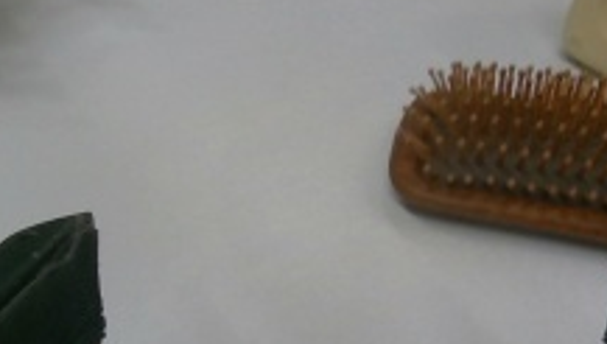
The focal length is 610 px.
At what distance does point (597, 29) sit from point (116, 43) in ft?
0.897

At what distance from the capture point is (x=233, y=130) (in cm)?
30.9

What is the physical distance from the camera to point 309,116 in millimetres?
314

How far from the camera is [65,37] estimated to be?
388 mm

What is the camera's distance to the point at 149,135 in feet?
1.009

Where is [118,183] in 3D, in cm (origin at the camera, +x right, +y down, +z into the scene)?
(-8.6, 0.6, 28.1)

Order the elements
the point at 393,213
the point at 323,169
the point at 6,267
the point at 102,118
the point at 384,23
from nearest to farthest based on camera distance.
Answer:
the point at 6,267, the point at 393,213, the point at 323,169, the point at 102,118, the point at 384,23

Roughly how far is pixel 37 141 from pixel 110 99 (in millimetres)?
46

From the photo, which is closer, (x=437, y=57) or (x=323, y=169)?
(x=323, y=169)

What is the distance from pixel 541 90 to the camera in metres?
0.264

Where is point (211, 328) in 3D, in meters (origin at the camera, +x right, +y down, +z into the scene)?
(-0.034, 0.058, 0.218)

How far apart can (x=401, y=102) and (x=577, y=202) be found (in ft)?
0.367

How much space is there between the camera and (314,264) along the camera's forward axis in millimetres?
240

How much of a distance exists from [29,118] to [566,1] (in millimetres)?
333

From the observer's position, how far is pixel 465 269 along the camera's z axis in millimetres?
234

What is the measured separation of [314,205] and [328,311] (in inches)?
2.22

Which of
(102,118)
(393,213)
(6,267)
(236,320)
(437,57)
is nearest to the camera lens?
(6,267)

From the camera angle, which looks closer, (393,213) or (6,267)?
(6,267)

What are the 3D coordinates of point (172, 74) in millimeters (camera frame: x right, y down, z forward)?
(-75, -56, 351)

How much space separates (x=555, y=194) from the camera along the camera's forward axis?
236 millimetres

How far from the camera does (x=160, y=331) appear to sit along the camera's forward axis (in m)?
0.218

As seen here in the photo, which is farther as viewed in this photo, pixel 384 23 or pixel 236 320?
pixel 384 23

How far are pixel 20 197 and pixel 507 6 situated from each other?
1.010 feet
